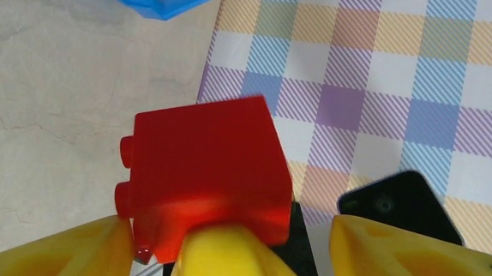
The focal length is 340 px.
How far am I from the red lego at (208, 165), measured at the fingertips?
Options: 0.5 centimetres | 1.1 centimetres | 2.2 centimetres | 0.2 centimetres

2.2 centimetres

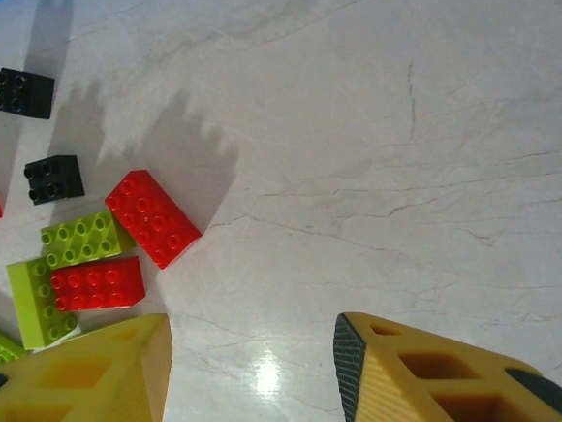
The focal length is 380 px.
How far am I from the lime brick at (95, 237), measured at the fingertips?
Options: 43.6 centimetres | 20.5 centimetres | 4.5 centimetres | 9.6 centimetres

20.5 centimetres

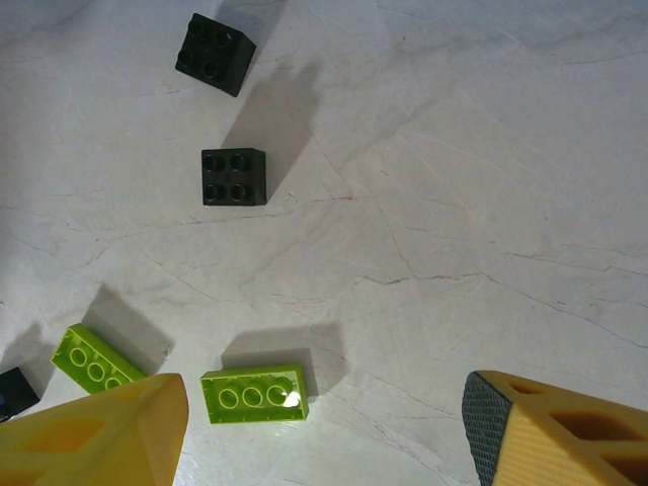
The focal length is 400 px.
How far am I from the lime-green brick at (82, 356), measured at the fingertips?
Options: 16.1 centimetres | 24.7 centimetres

24.7 centimetres

